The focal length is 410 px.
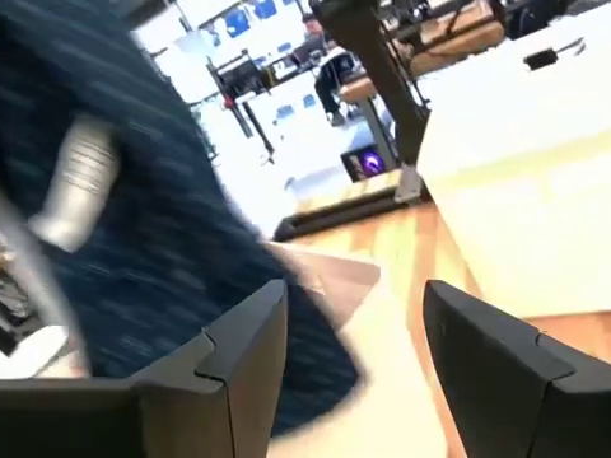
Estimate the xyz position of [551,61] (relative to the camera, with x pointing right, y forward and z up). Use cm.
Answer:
(35.4, 58.0, 24.1)

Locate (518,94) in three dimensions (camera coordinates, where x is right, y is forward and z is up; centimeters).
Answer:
(32.6, 61.9, 20.6)

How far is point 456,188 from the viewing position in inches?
14.76

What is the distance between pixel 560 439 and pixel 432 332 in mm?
44

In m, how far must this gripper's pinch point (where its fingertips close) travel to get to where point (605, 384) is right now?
0.061

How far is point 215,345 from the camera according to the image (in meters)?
0.071

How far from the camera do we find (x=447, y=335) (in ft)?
0.291

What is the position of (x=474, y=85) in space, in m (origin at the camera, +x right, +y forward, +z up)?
(0.261, 0.630, 0.222)

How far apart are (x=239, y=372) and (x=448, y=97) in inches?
26.17

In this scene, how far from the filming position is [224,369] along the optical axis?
0.064 meters

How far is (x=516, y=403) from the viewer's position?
0.211 ft

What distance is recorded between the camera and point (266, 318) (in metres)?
0.085

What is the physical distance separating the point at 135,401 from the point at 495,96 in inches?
27.70

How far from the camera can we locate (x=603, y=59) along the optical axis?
558mm

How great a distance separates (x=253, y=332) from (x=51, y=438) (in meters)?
0.043

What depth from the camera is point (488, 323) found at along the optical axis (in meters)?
0.078

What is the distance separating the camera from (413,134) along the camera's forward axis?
0.688m

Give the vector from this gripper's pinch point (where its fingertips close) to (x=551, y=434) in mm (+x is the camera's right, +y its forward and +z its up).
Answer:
(21, -53, -9)

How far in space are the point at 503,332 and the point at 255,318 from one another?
47mm

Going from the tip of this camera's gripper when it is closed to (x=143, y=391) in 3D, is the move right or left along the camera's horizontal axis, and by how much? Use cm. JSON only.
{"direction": "left", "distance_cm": 2.9}
